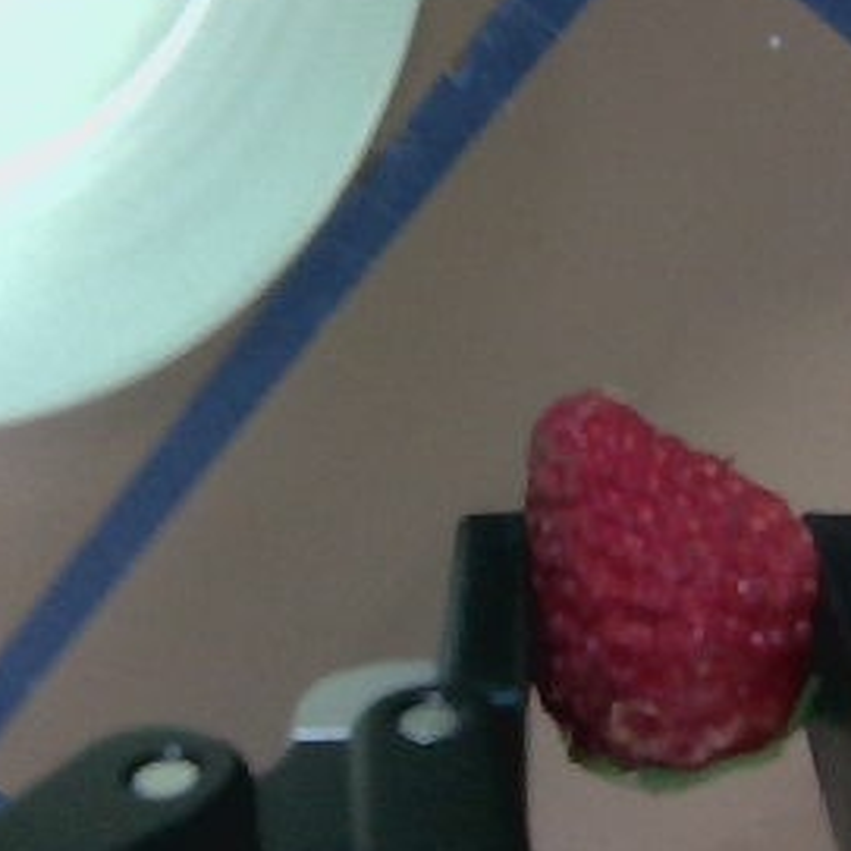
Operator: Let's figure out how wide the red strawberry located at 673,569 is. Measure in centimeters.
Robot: Somewhere near 2.6cm.
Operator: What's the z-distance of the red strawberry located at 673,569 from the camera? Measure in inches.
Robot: Looks like 5.2in.
